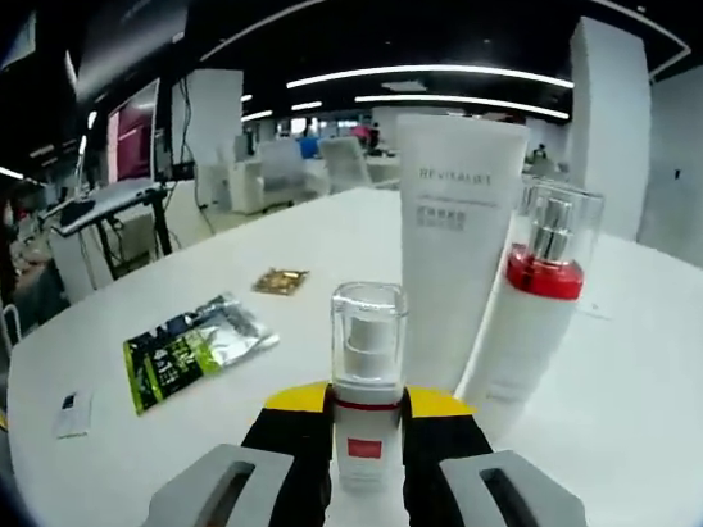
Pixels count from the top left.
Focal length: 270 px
Compute the depth of the red-collared bottle at <531, 319> in camera coordinates.
9.8 cm

How far is the tall white tube at <458, 242> from where the picture was taken?
11.2 cm

Camera-to-point <458, 376> range?
14.2 cm

Is point <275, 192> out past 300 cm from the camera? Yes or no?
no

Measure how far the tall white tube at <458, 242> and the red-collared bottle at <531, 319> are from each other.
4.9 cm

